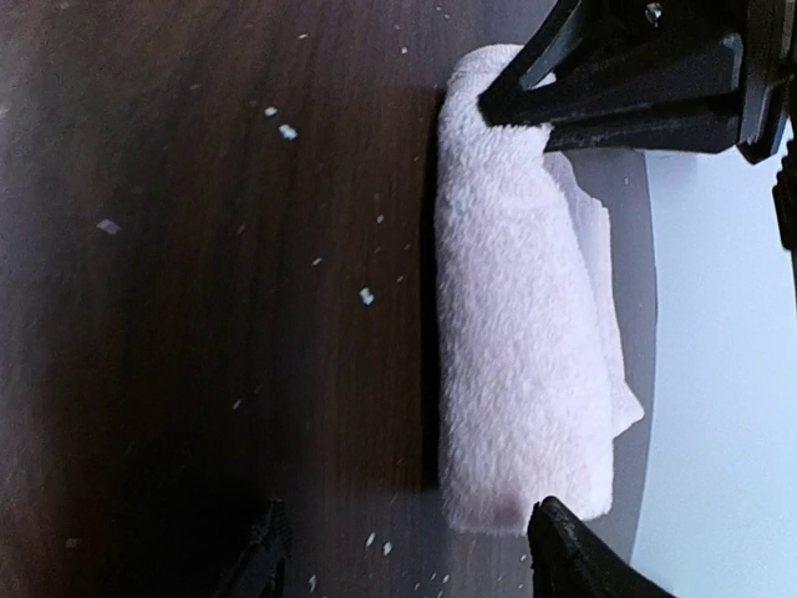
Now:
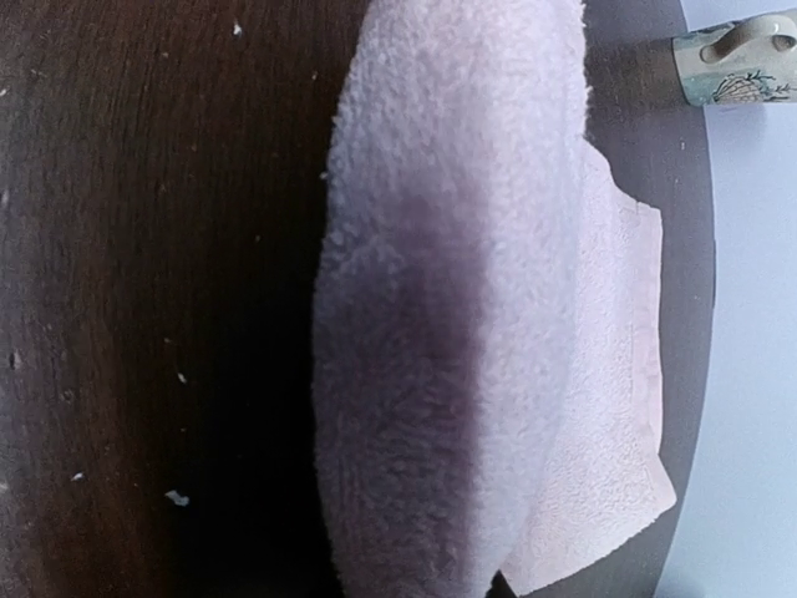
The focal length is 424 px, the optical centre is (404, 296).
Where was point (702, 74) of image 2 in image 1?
hidden
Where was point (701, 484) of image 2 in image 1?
[658, 480]
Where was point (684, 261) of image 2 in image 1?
[630, 269]
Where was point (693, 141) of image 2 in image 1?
[635, 179]
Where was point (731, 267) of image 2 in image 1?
[671, 286]
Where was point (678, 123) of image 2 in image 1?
[622, 163]
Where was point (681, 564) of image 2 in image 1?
[648, 559]
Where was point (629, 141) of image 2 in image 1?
[587, 167]
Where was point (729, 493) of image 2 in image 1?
[685, 486]
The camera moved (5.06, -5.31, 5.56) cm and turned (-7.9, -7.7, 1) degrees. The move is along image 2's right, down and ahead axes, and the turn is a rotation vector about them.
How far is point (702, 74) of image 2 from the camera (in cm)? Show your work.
Match in image 1: hidden, so can't triangulate
Estimated depth: about 28.6 cm
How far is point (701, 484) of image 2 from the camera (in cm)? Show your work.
Match in image 1: (658, 480)
Lens distortion: too large to triangulate
Estimated depth: about 42.2 cm
